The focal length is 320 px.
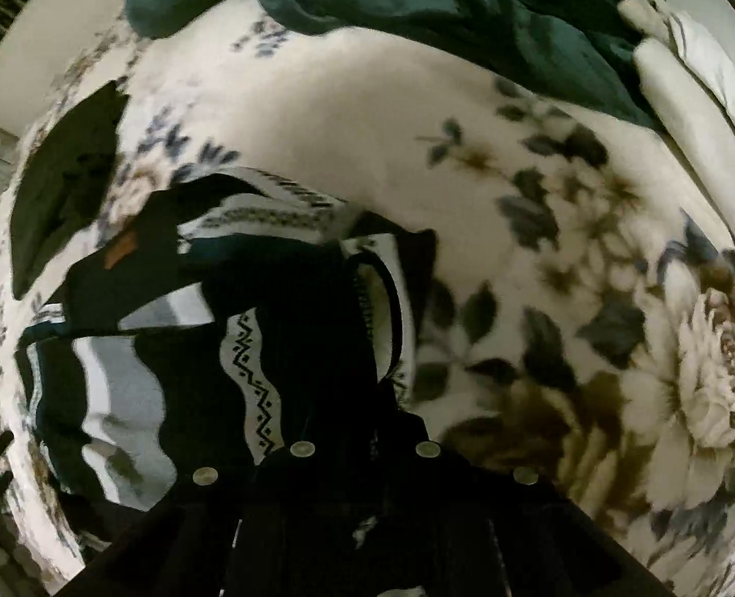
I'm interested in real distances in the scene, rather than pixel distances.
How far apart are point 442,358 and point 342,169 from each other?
125 mm

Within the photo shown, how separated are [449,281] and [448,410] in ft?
0.217

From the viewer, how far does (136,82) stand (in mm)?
274

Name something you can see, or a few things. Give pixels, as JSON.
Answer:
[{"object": "dark teal blanket", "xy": [418, 14]}, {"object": "cream pillow", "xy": [695, 111]}]

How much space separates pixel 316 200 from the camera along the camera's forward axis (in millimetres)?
176

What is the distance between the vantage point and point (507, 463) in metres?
0.139

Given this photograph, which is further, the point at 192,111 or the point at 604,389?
the point at 192,111

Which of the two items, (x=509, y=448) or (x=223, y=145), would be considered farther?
(x=223, y=145)

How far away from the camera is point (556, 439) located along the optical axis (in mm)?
135

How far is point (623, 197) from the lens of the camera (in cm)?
13.5

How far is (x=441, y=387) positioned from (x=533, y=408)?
0.168 feet

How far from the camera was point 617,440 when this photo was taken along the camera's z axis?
0.123m

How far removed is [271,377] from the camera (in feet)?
0.497

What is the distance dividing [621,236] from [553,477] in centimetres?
14.1

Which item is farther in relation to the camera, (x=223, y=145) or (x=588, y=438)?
(x=223, y=145)

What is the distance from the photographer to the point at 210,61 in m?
0.237

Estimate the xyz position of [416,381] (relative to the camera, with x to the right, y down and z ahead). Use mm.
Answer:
(25, 42, 156)

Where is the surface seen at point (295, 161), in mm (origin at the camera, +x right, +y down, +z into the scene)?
(-47, -90, 191)
